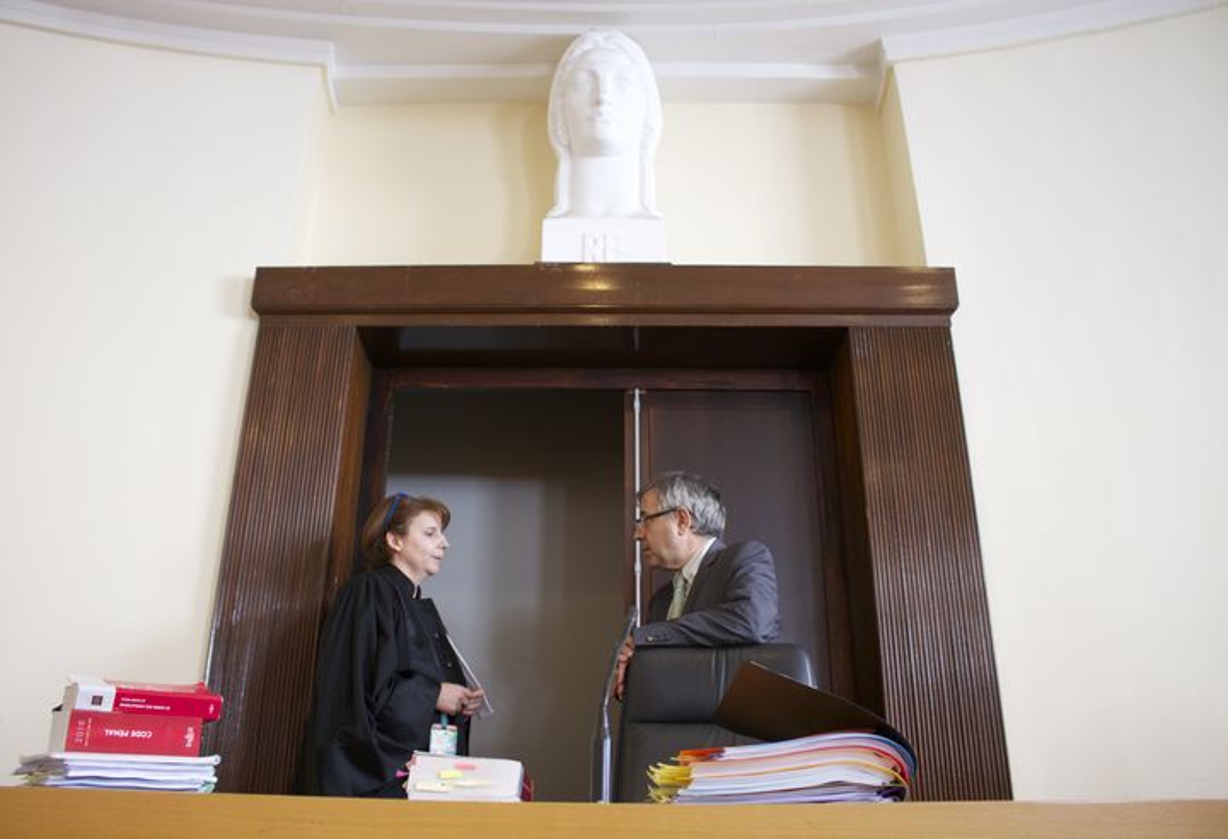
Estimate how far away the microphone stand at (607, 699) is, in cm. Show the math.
Edge pixels: (630, 607), (603, 803)
True size ≈ 31.0 cm
Apparent size = √((630 - 603)² + (803 - 607)²) = 198 px
Focal length ≈ 1040 px
Depth = focal length × true size / apparent size = 1040 × 31.0 / 198 = 162.8 cm
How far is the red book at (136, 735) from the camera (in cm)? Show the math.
Edge pixels: (50, 730), (202, 737)
True size ≈ 22.2 cm
Apparent size = √((202 - 50)² + (737 - 730)²) = 152 px
Depth = focal length × true size / apparent size = 1040 × 22.2 / 152 = 151.9 cm
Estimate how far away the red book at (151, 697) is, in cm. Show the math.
Edge pixels: (63, 690), (223, 704)
True size ≈ 23.6 cm
Apparent size = √((223 - 63)² + (704 - 690)²) = 161 px
Depth = focal length × true size / apparent size = 1040 × 23.6 / 161 = 152.4 cm
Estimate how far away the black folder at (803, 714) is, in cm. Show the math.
Edge pixels: (726, 690), (914, 767)
True size ≈ 28.1 cm
Apparent size = √((914 - 726)² + (767 - 690)²) = 203 px
Depth = focal length × true size / apparent size = 1040 × 28.1 / 203 = 144.0 cm
